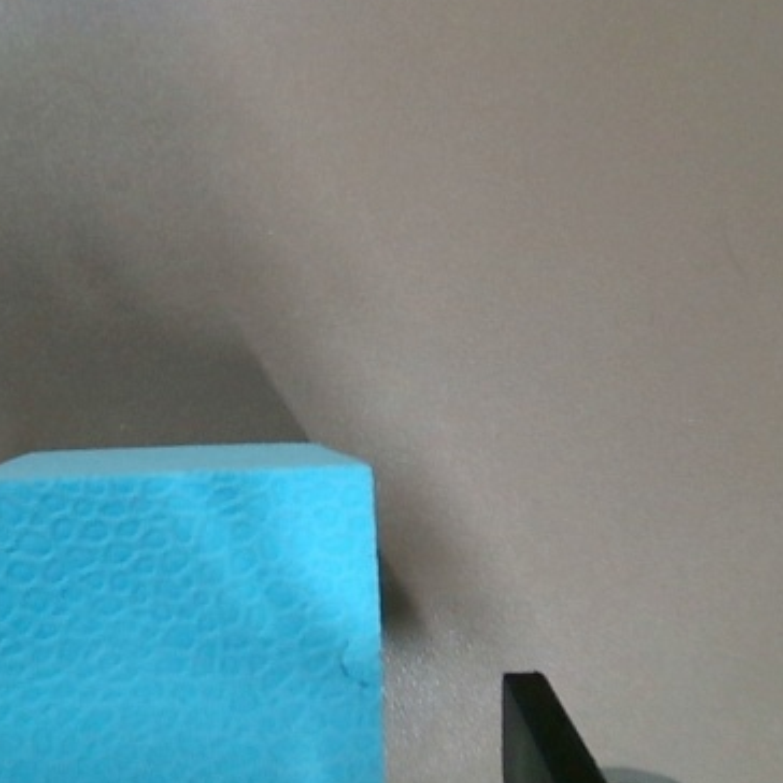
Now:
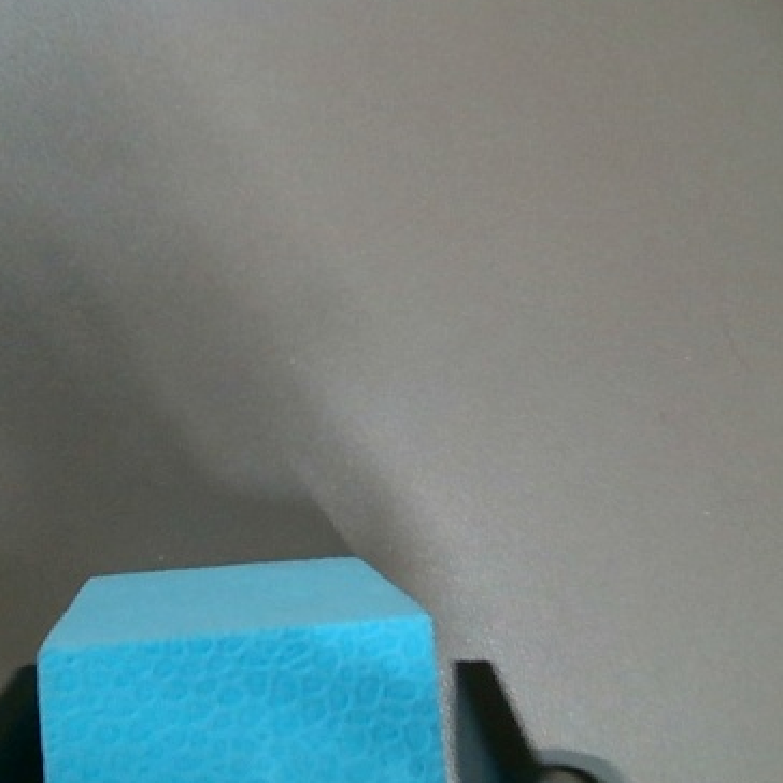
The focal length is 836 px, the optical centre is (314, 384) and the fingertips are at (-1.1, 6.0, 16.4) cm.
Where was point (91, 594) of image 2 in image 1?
[25, 459]
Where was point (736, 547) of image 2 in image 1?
[719, 457]
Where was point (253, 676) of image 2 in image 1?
[179, 519]
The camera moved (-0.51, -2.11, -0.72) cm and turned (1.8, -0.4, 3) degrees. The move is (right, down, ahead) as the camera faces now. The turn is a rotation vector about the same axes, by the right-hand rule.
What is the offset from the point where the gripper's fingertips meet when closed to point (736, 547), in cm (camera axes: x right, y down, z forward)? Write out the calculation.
Match in image 1: (719, 457)
Lens distortion: small
Corrected for the turn = (719, 457) rotated by (-1.8, 0.4, -3) degrees = (731, 462)
Disparity in y = 462 − 547 = -85 px
Pixels from centre = 462 − 384 = 78 px
Depth = (focal length × move down − pixels from centre × move ahead) ÷ disparity = (836 × (-2.11) − 78 × (-0.72)) ÷ (-85) = (-1763.96 − (-56.16)) ÷ (-85) = -1707.8 ÷ (-85) = 20.1 cm
Right of the camera = (x − centre x) × depth ÷ focal length = (736 − 314) × 20.1 ÷ 836 = 10.1 cm
Down from the camera = (y − centre y) × depth ÷ focal length = (547 − 384) × 20.1 ÷ 836 = 3.9 cm
From the fingertips = (right, down, depth) − fingertips = (10.1, 3.9, 20.1) − (-1.1, 6.0, 16.4) = (11.2, -2.1, 3.7) cm
Between the fingers? no
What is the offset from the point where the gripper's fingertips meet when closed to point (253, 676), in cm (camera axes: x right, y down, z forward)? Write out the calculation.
Match in image 1: (179, 519)
Lens distortion: small
Corrected for the turn = (179, 519) rotated by (-1.8, 0.4, -3) degrees = (192, 553)
Disparity in y = 553 − 676 = -123 px
Pixels from centre = 553 − 384 = 169 px
Depth = (focal length × move down − pixels from centre × move ahead) ÷ disparity = (836 × (-2.11) − 169 × (-0.72)) ÷ (-123) = (-1763.96 − (-121.68)) ÷ (-123) = -1642.28 ÷ (-123) = 13.4 cm
Right of the camera = (x − centre x) × depth ÷ focal length = (253 − 314) × 13.4 ÷ 836 = -1.0 cm
Down from the camera = (y − centre y) × depth ÷ focal length = (676 − 384) × 13.4 ÷ 836 = 4.7 cm
From the fingertips = (right, down, depth) − fingertips = (-1.0, 4.7, 13.4) − (-1.1, 6.0, 16.4) = (0.1, -1.3, -3.0) cm
Between the fingers? maybe
